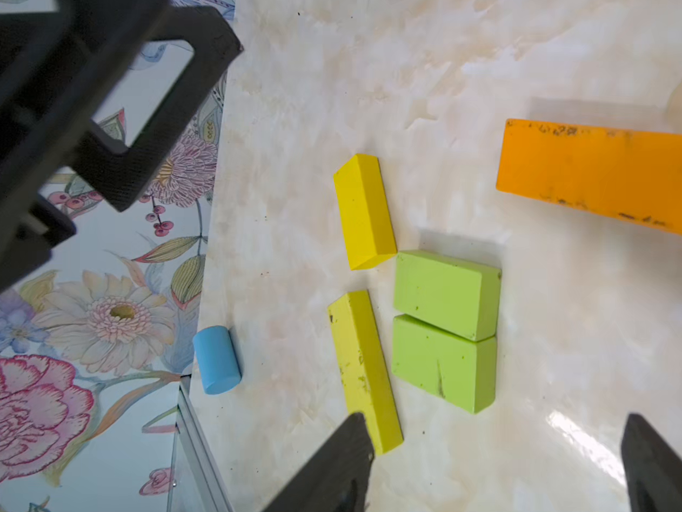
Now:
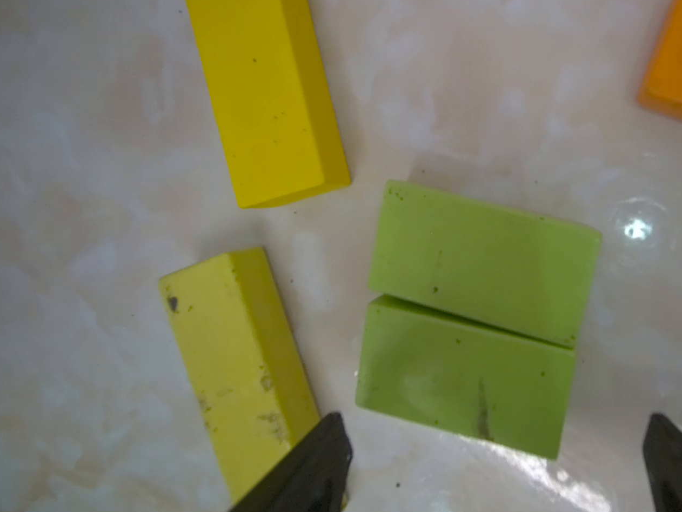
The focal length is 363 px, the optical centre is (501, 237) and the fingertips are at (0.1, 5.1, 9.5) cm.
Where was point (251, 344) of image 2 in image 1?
[355, 338]
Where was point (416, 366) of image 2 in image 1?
[410, 352]
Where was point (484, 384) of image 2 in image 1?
[439, 363]
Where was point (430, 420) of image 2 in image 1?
[419, 383]
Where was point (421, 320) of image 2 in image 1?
[412, 326]
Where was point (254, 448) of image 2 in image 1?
[356, 395]
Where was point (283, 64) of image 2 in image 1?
[361, 200]
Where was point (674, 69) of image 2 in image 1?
[504, 175]
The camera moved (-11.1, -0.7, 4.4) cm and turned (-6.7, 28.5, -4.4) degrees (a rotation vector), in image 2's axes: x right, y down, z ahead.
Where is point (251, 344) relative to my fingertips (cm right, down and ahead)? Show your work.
In image 1: (355, 338)
Lens distortion: small
Without the rotation = (355, 338) rotated by (6.7, -28.5, 4.4) degrees = (62, 302)
Disparity in x = 62 - 251 = -189 px
Pixels from centre = 62 - 501 = -439 px
Depth = (focal length * move right - pixels from centre * move ahead) / disparity = (363 * (-11.1) - (-439) * 4.4) / (-189) = (-4029.3 - (-1931.6)) / (-189) = -2097.7 / (-189) = 11.1 cm
Right of the camera: about -7.7 cm
Down from the camera: about 3.1 cm
From the fingertips = (right, down, depth) - fingertips = (-7.7, 3.1, 11.1) - (0.1, 5.1, 9.5) = (-7.8, -2.0, 1.6) cm
If I closed now, would that point be between the fingertips? no
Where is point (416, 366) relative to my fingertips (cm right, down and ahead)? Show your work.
In image 1: (410, 352)
Lens distortion: small
Without the rotation = (410, 352) rotated by (6.7, -28.5, 4.4) degrees = (165, 317)
Disparity in x = 165 - 416 = -251 px
Pixels from centre = 165 - 501 = -336 px
Depth = (focal length * move right - pixels from centre * move ahead) / disparity = (363 * (-11.1) - (-336) * 4.4) / (-251) = (-4029.3 - (-1478.4)) / (-251) = -2550.9 / (-251) = 10.2 cm
Right of the camera: about -2.4 cm
Down from the camera: about 3.4 cm
From the fingertips = (right, down, depth) - fingertips = (-2.4, 3.4, 10.2) - (0.1, 5.1, 9.5) = (-2.5, -1.7, 0.7) cm
If I closed now, would that point be between the fingertips? maybe
